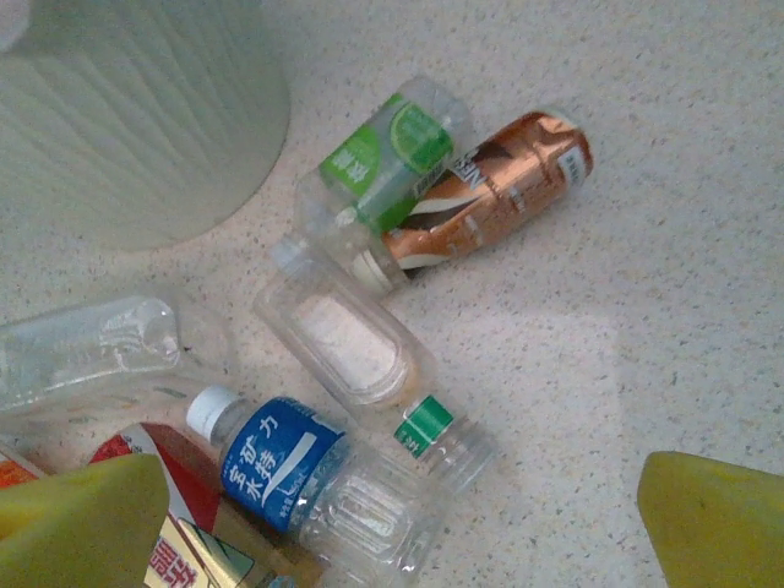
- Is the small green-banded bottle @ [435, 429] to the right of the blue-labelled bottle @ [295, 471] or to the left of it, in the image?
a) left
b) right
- b) right
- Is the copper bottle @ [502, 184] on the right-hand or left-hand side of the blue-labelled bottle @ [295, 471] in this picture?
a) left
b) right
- b) right
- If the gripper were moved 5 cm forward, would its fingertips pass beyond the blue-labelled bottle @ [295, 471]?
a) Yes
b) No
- b) No
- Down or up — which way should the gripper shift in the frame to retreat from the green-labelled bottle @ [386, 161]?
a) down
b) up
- a) down
